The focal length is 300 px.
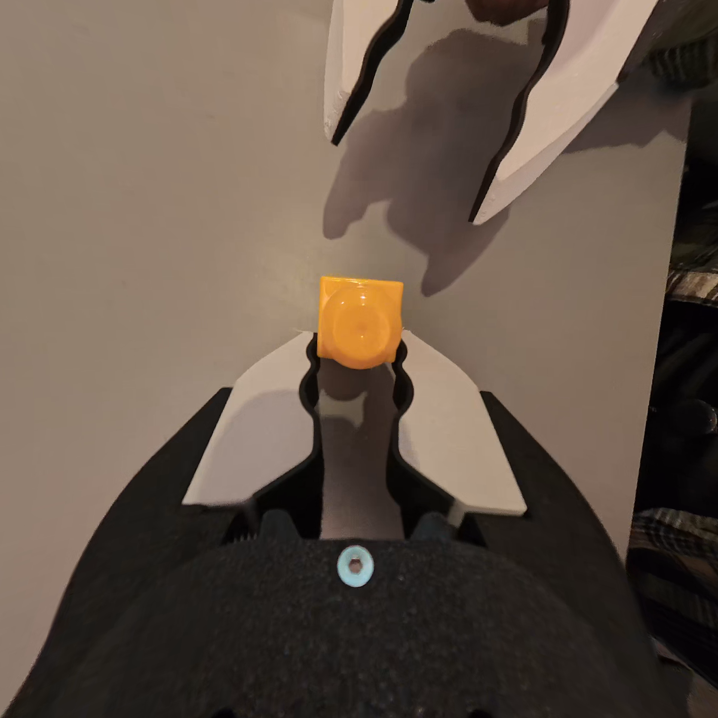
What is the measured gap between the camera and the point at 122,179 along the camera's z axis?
0.569ft

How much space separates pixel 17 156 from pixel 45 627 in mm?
265

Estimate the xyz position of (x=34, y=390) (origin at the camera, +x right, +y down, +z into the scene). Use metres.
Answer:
(-0.182, 0.018, 0.169)

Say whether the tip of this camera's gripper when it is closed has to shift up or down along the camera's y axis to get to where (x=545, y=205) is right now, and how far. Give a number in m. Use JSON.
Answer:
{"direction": "up", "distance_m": 0.098}

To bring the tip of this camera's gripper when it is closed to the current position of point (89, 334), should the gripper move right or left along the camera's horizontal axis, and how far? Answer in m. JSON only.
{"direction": "left", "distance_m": 0.154}

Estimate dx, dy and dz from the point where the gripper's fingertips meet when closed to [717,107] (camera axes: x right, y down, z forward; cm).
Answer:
(33.5, -22.5, 13.8)

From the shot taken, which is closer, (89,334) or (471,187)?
(89,334)

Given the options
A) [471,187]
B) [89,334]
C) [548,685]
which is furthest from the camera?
[471,187]

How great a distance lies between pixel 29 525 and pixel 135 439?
0.07m

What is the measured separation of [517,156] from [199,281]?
171 mm

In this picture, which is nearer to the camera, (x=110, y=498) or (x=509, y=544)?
(x=509, y=544)

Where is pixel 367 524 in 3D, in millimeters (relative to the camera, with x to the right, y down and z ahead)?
(5, 109, 199)

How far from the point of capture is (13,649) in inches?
6.71

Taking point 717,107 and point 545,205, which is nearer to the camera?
point 545,205

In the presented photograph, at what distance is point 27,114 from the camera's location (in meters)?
0.17

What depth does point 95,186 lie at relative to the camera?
17.2 cm

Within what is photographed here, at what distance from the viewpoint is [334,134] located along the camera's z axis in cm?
12.3

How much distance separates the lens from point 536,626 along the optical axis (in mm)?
43

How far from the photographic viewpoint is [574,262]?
216 mm

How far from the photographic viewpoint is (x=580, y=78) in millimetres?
97

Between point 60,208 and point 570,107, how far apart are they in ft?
0.81

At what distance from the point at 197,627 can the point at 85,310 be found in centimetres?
19.7

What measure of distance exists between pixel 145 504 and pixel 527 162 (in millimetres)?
154

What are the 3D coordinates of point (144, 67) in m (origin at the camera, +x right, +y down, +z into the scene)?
(-0.124, -0.169, 0.174)

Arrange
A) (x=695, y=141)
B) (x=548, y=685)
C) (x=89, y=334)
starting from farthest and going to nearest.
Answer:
(x=695, y=141)
(x=89, y=334)
(x=548, y=685)

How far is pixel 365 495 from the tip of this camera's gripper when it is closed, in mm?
114

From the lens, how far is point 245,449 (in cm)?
7.3
